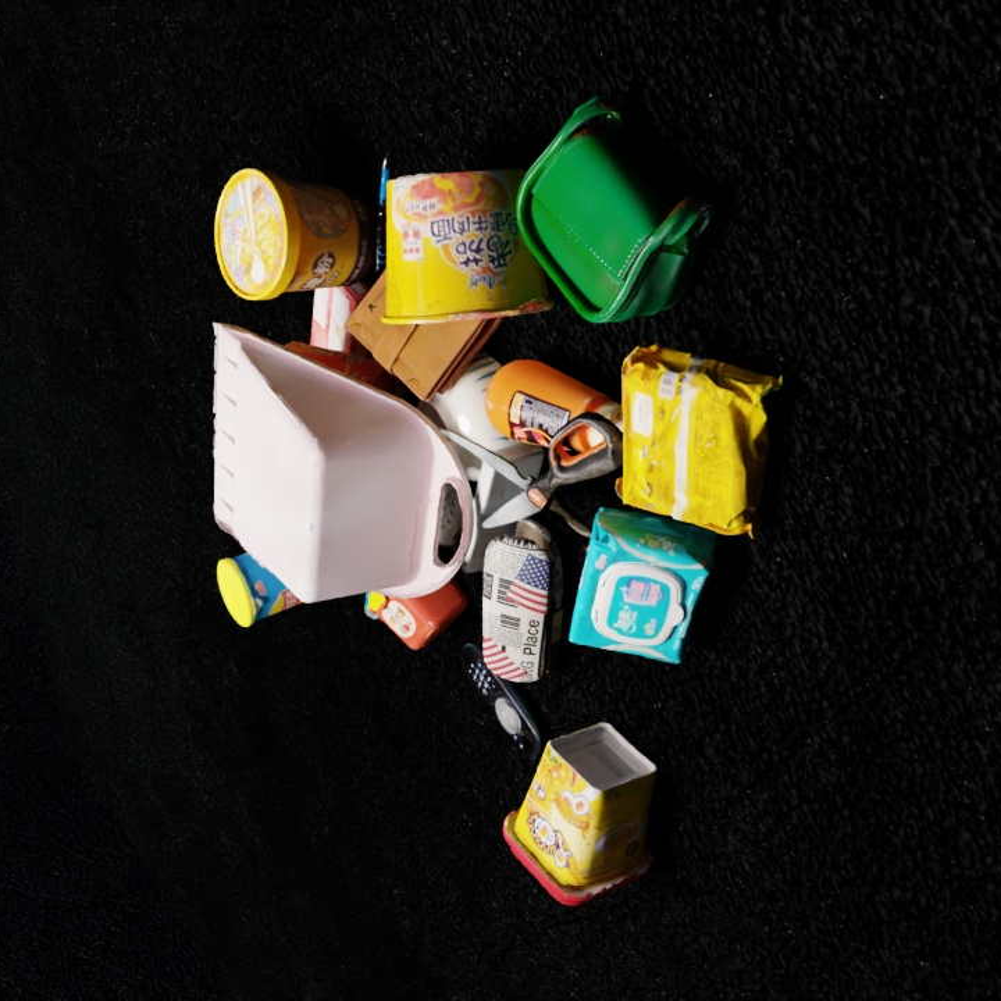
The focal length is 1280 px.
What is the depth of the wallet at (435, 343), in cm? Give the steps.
Endpoints: (371, 287), (467, 365)
Real size ≈ 10.9 cm
Size in pixels = sqrt((467 - 371)^2 + (365 - 287)^2) = 124 px
Depth = focal length * real size / size in pixels = 1280 * 10.9 / 124 = 112.5 cm
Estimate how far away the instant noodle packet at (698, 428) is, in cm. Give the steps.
Endpoints: (703, 357), (674, 519)
Real size ≈ 11.4 cm
Size in pixels = sqrt((703 - 674)^2 + (519 - 357)^2) = 165 px
Depth = focal length * real size / size in pixels = 1280 * 11.4 / 165 = 88.4 cm
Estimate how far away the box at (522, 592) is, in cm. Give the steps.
Endpoints: (518, 522), (518, 683)
Real size ≈ 14.6 cm
Size in pixels = 683 - 522 = 161 px
Depth = focal length * real size / size in pixels = 1280 * 14.6 / 161 = 116.1 cm
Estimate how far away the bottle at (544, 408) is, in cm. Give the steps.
Endpoints: (503, 365), (620, 423)
Real size ≈ 10.3 cm
Size in pixels = sqrt((620 - 503)^2 + (423 - 365)^2) = 131 px
Depth = focal length * real size / size in pixels = 1280 * 10.3 / 131 = 100.6 cm
